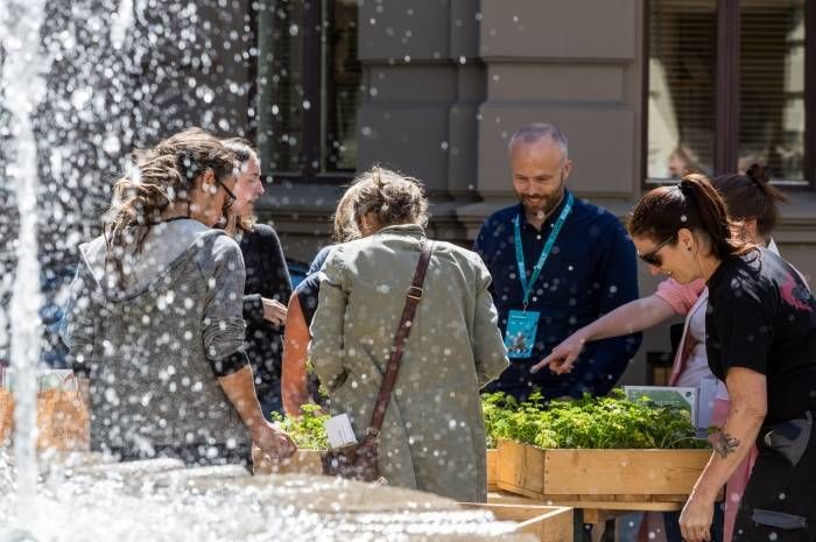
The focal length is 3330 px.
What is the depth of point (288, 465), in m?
11.45
